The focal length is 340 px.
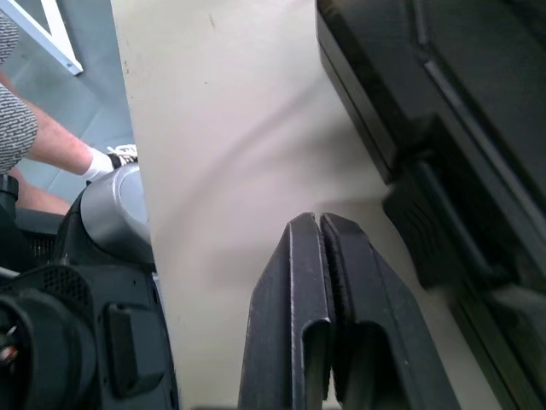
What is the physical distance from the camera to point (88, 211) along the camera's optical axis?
0.280 metres

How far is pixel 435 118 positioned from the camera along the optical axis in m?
0.077

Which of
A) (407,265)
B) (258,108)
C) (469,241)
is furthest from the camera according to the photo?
(258,108)

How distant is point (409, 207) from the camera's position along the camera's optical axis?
0.083 metres

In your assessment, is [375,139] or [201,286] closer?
[375,139]

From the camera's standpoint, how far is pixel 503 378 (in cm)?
7.6

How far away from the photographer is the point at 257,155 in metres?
0.122

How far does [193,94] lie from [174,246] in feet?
0.216

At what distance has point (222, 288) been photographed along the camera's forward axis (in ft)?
0.353

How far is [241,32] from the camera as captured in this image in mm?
149

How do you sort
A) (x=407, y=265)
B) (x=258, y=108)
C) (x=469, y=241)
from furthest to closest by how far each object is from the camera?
(x=258, y=108), (x=407, y=265), (x=469, y=241)

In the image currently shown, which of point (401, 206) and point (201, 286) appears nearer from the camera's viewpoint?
point (401, 206)

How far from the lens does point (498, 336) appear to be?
73 millimetres

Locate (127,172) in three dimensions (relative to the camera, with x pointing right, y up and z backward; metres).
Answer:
(-0.126, 0.029, -0.300)

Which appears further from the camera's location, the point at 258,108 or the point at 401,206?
the point at 258,108

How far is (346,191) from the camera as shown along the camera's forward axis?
0.353 feet

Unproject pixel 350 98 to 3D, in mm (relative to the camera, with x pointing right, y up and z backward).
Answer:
(24, 31, -99)

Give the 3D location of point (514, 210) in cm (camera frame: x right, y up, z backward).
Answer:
(4.8, -0.1, -6.5)

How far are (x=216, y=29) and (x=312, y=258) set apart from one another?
0.129 meters

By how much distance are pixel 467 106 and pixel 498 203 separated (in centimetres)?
2.3

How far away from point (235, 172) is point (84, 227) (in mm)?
214

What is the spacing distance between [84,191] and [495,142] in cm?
31.0

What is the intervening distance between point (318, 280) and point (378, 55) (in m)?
0.059
